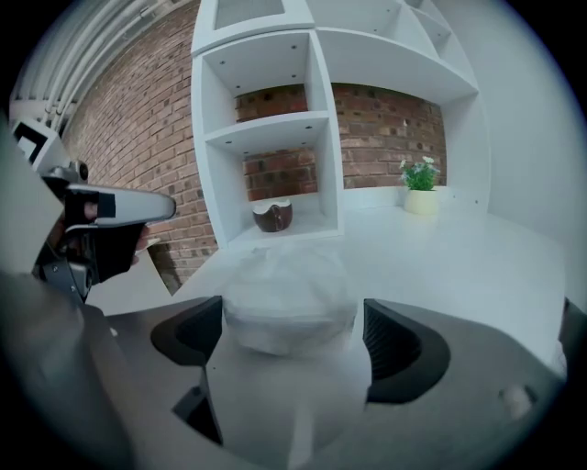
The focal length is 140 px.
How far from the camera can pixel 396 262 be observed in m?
0.177

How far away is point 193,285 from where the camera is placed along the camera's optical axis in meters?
0.183

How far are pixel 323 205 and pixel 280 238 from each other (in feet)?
0.631

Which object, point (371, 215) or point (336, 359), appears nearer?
point (336, 359)

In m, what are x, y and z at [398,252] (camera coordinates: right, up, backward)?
(0.178, -0.034, -0.198)

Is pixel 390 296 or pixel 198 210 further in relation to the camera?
pixel 198 210

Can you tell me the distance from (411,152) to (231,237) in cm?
83.8

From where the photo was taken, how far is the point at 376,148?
0.491 metres

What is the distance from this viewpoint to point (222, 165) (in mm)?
301

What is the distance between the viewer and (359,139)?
18.92 inches

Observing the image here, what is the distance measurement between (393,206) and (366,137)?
31.0cm

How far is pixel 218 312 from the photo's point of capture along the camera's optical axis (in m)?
0.084

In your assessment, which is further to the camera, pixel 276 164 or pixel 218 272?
pixel 276 164

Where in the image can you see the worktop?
(440, 257)

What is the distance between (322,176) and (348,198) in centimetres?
18.7

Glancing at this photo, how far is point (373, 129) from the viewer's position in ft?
1.518

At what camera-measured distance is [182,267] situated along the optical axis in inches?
27.16

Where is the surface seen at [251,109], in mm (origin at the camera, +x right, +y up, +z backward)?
(-163, 497, -440)
